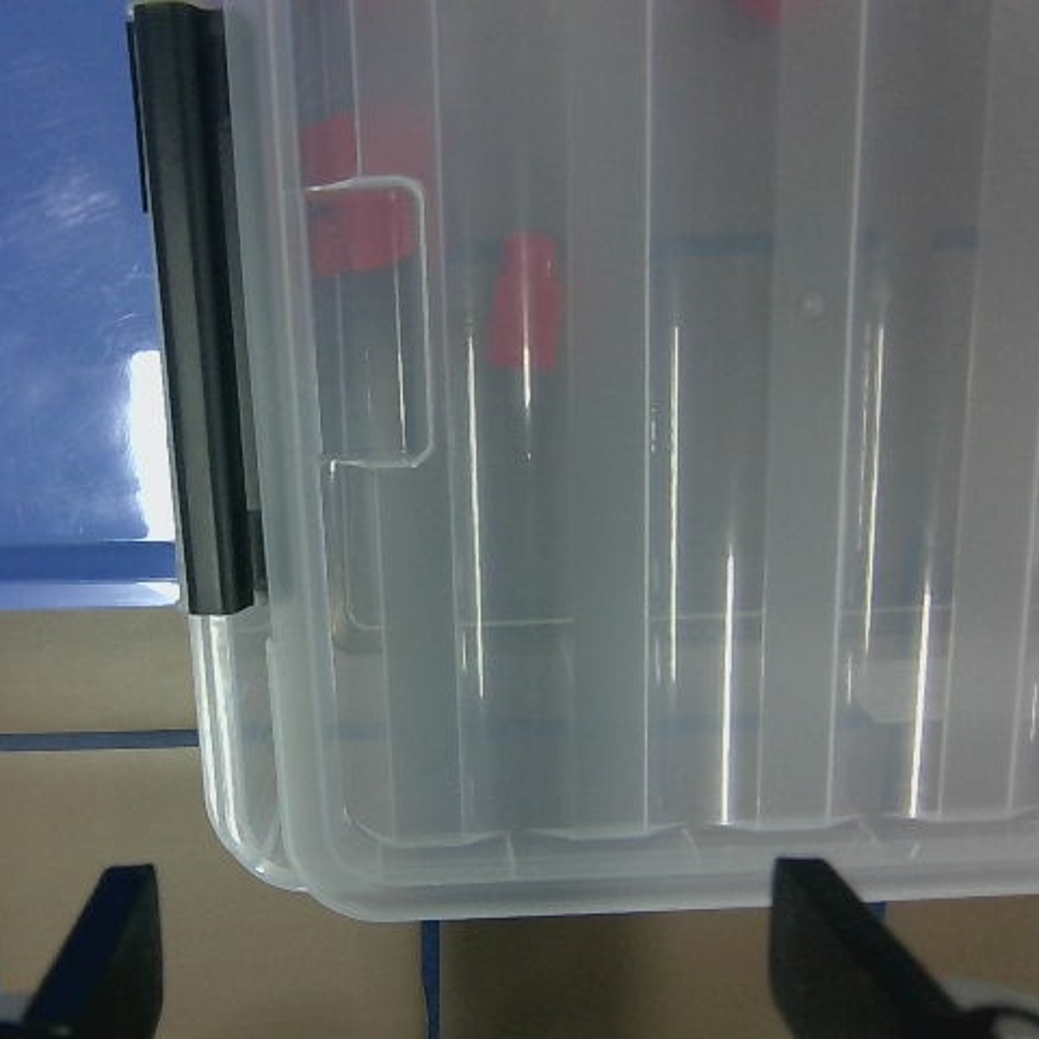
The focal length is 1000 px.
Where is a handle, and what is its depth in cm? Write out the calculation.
Location: (198, 306)
Opposite edges: (160, 310), (240, 303)
Size in pixels = √((240 - 160)² + (310 - 303)²) = 80 px
Physical size ≈ 2.3 cm
Depth = focal length × physical size / size in pixels = 1000 × 2.3 / 80 = 28.8 cm
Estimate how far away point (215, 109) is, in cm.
28.3
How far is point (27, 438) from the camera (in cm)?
47.6
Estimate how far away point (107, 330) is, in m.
0.465
